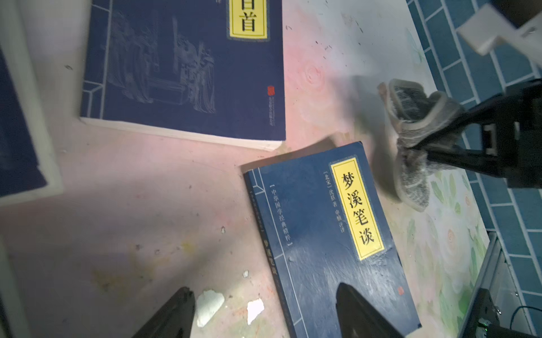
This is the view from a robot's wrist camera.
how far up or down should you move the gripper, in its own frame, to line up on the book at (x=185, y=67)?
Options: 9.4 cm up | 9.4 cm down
9.4 cm up
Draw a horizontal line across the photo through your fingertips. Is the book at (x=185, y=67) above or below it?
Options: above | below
above
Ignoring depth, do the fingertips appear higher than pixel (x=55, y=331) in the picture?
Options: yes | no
yes
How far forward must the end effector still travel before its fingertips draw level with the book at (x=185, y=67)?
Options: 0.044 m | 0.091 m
0.091 m
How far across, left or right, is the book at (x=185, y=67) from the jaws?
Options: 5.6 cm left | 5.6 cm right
5.6 cm left
